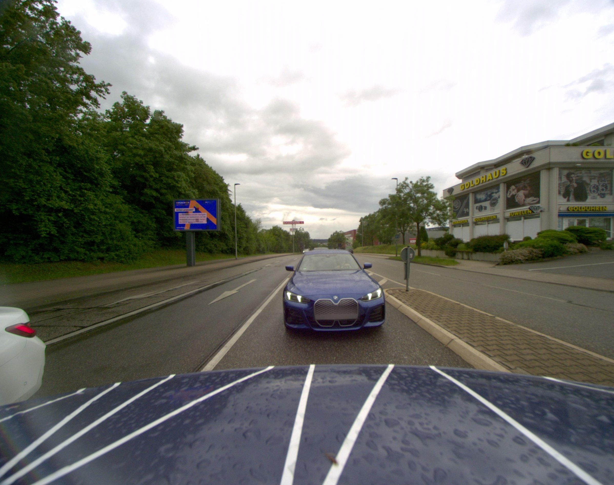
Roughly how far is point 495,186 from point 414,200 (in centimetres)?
1382

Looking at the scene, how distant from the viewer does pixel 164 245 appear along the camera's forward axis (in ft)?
88.4

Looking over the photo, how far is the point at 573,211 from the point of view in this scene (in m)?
22.0

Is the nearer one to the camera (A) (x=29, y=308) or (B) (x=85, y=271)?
(A) (x=29, y=308)

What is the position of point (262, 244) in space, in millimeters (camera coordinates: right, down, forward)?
(-10946, 633, 58832)

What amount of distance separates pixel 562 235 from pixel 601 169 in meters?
12.0

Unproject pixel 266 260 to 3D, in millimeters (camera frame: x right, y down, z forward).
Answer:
(-5162, 2447, 30409)

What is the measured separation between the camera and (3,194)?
10.9m

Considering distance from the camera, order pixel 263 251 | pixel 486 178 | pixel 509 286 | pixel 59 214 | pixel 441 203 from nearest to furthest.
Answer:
pixel 509 286 < pixel 59 214 < pixel 441 203 < pixel 486 178 < pixel 263 251

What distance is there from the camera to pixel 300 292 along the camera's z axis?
4.15 meters

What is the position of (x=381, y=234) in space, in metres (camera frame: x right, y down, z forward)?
(20.23, -2.01, 62.71)

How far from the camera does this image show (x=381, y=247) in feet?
208

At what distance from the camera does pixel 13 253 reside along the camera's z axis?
41.1 ft

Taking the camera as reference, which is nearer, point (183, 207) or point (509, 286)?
point (509, 286)

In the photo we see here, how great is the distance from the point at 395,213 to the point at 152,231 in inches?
976

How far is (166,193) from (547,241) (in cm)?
3238

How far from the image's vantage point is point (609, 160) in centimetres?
2129

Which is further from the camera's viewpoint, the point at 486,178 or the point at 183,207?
the point at 486,178

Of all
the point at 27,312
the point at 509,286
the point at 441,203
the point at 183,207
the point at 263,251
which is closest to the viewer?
the point at 27,312

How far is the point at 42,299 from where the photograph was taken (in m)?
8.35

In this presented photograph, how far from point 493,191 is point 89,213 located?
130ft

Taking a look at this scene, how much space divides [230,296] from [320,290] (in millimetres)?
5279

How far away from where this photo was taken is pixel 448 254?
2856 centimetres
